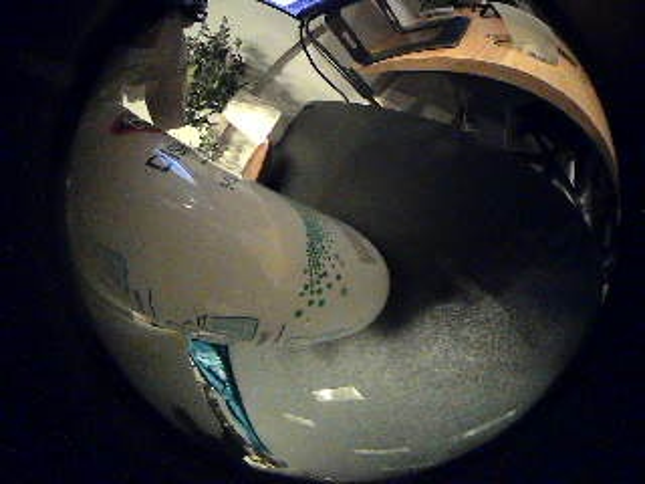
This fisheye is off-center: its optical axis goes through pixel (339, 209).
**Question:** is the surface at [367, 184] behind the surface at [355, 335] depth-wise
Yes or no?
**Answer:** Yes

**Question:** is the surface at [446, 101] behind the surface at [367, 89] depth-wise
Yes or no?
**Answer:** Yes

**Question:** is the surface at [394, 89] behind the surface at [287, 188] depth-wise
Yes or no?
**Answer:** Yes

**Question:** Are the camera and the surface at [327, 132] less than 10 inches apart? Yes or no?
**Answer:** Yes

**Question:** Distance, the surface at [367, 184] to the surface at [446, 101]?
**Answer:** 34.6 inches

